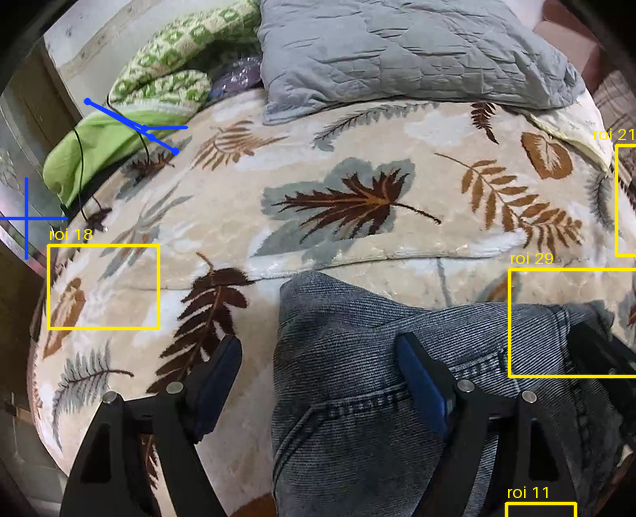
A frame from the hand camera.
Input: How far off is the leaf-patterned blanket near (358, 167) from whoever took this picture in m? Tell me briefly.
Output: About 0.227 m.
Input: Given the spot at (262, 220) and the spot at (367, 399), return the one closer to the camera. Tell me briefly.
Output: The nearer one is the spot at (367, 399).
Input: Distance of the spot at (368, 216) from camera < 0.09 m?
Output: No
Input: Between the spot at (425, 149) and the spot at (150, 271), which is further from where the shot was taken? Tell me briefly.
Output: The spot at (425, 149), by depth.
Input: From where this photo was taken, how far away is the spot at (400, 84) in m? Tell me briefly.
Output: Estimated at 0.272 m.
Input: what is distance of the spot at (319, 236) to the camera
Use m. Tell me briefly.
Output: About 0.187 m.
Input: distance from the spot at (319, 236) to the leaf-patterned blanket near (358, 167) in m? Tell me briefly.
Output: approx 0.096 m
